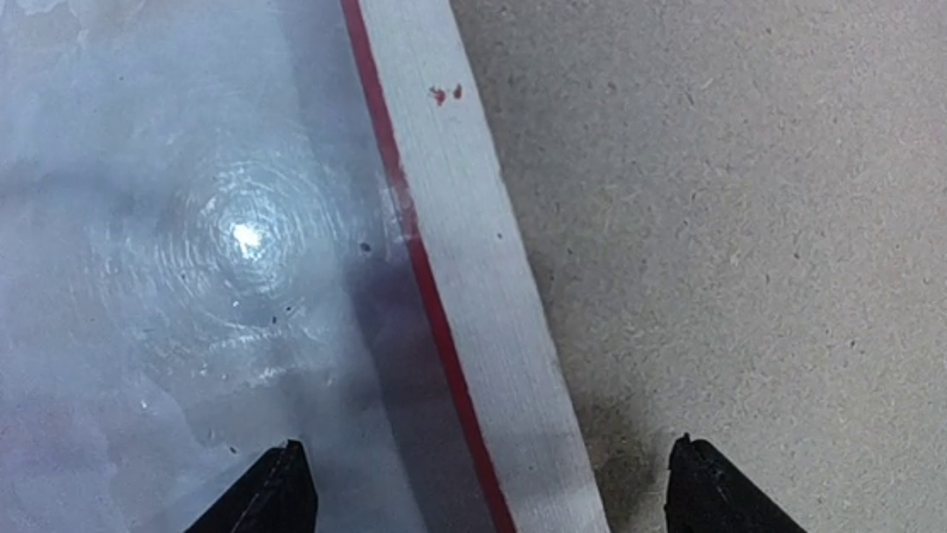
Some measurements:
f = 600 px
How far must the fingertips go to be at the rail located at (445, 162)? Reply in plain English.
The gap is 5.4 centimetres.
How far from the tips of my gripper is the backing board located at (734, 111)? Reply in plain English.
I estimate 8.9 centimetres.
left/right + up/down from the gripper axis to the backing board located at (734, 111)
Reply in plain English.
The gripper should go 5.4 centimetres right and 4.7 centimetres up.
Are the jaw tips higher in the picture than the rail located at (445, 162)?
No.
